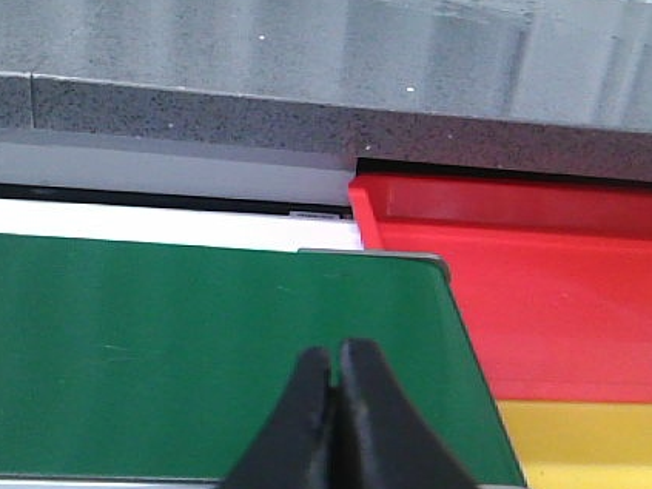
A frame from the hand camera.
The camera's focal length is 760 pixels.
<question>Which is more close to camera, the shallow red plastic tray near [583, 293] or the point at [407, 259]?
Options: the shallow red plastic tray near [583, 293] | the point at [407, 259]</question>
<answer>the point at [407, 259]</answer>
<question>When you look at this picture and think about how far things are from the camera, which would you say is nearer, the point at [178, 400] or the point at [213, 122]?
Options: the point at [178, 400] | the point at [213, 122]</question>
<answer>the point at [178, 400]</answer>
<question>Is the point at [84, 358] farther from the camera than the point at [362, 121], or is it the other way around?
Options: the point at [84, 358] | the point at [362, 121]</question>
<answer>the point at [362, 121]</answer>
